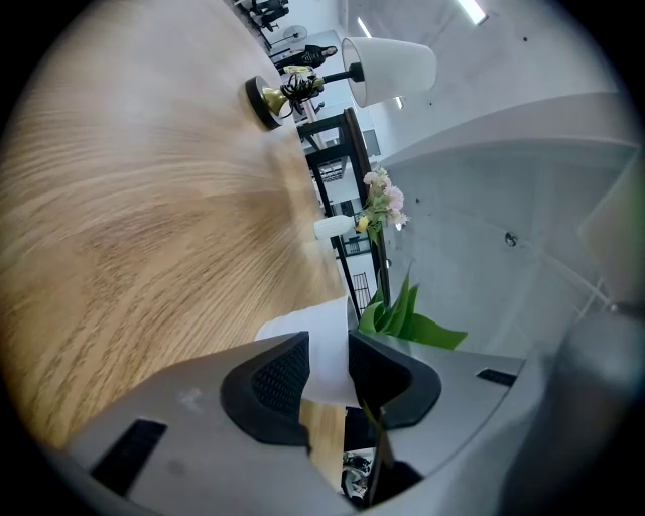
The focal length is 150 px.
- the white pot at [326, 347] depth from viewpoint (cm): 10.0
- the spot at pixel [213, 275] ↔ the white pot at [326, 347] distance (cm): 10.2
- estimated 3D distance, the spot at pixel [285, 189] to the spot at pixel [251, 225] (cm): 16.5
- deeper of the spot at pixel [319, 246] and the spot at pixel [285, 189]: spot at pixel [319, 246]
- the spot at pixel [251, 225] depth value (cm): 16.7
- the spot at pixel [376, 214] range from camera (cm): 43.7
- distance from the spot at pixel [202, 151] to the spot at pixel [319, 246] (cm): 40.0
- depth at the spot at pixel [456, 261] (cm): 299.3
